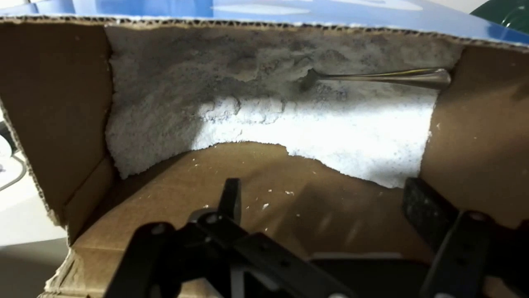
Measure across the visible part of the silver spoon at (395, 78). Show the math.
Actual size ~ 13.1 cm
Edges: (301, 80), (450, 78)
Size in the image = sqrt((450 - 301)**2 + (80 - 78)**2) = 149 px
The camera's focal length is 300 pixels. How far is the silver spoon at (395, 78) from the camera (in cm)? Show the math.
Depth = focal length * actual size / size in the image = 300 * 13.1 / 149 = 26.4 cm
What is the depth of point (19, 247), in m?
0.43
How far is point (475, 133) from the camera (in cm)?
21.3
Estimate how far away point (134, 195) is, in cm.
26.9
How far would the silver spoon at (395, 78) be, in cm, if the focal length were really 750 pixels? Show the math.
Depth = focal length * actual size / size in the image = 750 * 13.1 / 149 = 65.9 cm
